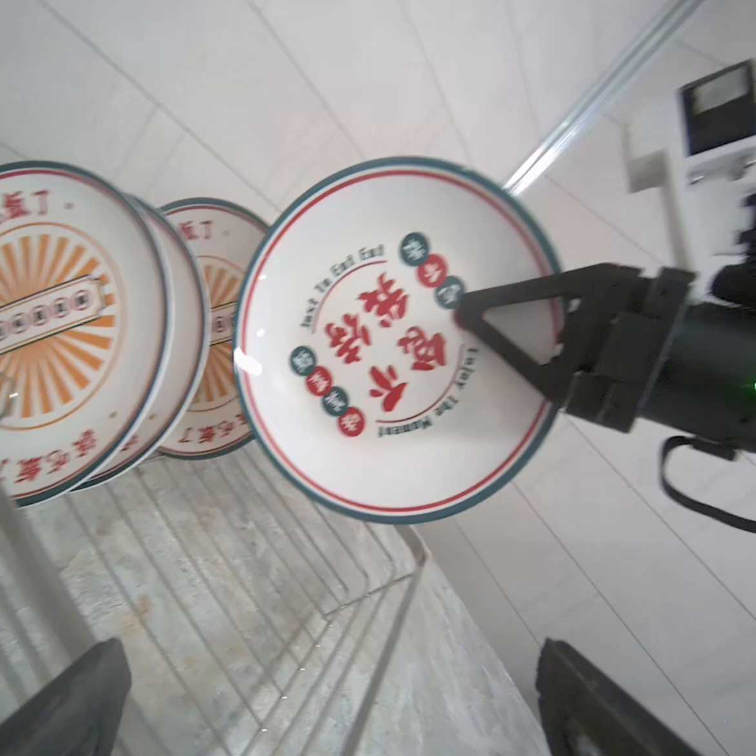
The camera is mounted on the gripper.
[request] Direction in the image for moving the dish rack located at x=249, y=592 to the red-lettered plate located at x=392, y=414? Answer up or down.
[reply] Up.
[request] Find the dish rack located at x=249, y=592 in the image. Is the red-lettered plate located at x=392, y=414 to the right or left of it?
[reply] Right.
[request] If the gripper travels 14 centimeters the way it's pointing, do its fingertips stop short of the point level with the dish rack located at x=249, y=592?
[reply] Yes.
